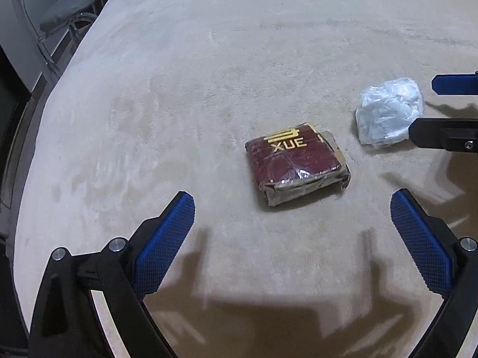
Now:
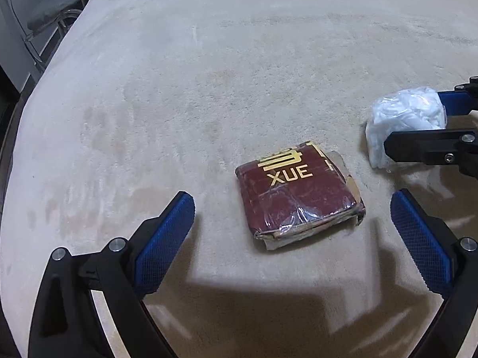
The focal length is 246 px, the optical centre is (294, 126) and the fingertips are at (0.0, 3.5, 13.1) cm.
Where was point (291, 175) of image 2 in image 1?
[289, 145]
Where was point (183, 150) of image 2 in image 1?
[201, 131]
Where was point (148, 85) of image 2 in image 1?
[171, 78]
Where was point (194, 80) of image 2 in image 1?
[211, 74]
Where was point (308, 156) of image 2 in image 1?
[304, 132]
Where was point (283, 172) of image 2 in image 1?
[283, 143]
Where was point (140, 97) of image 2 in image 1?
[165, 87]
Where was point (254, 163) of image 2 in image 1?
[261, 138]
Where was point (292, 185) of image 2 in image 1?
[290, 152]
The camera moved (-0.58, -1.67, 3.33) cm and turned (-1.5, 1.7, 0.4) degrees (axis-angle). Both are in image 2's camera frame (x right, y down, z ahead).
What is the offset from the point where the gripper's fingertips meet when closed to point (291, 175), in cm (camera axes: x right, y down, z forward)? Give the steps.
In image 1: (289, 145)
Lens distortion: small
Without the rotation = (289, 145) rotated by (1.5, -1.7, -0.4) degrees = (282, 139)
Parallax in y = 139 − 175 = -36 px
Pixels from centre = 139 − 126 = 13 px
Depth = (focal length × move down − pixels from centre × move ahead) ÷ parallax = (246 × (-1.67) − 13 × 3.33) ÷ (-36) = (-410.82 − 43.29) ÷ (-36) = -454.11 ÷ (-36) = 12.6 cm
Right of the camera = (x − centre x) × depth ÷ focal length = (291 − 294) × 12.6 ÷ 246 = -0.2 cm
Down from the camera = (y − centre y) × depth ÷ focal length = (175 − 126) × 12.6 ÷ 246 = 2.5 cm
From the fingertips = (right, down, depth) − fingertips = (-0.2, 2.5, 12.6) − (0.0, 3.5, 13.1) = (-0.2, -1.0, -0.5) cm
Between the fingers? yes
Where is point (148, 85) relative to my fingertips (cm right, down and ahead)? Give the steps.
In image 1: (171, 78)
Lens distortion: large, but it has little effect on this depth
Without the rotation = (171, 78) rotated by (1.5, -1.7, -0.4) degrees = (161, 71)
Parallax in y = 71 − 85 = -14 px
Pixels from centre = 71 − 126 = -55 px
Depth = (focal length × move down − pixels from centre × move ahead) ÷ parallax = (246 × (-1.67) − (-55) × 3.33) ÷ (-14) = (-410.82 − (-183.15)) ÷ (-14) = -227.67 ÷ (-14) = 16.3 cm
Right of the camera ≈ -11.2 cm
Down from the camera ≈ -3.2 cm
From the fingertips = (right, down, depth) − fingertips = (-11.2, -3.2, 16.3) − (0.0, 3.5, 13.1) = (-11.2, -6.7, 3.2) cm
Between the fingers? no
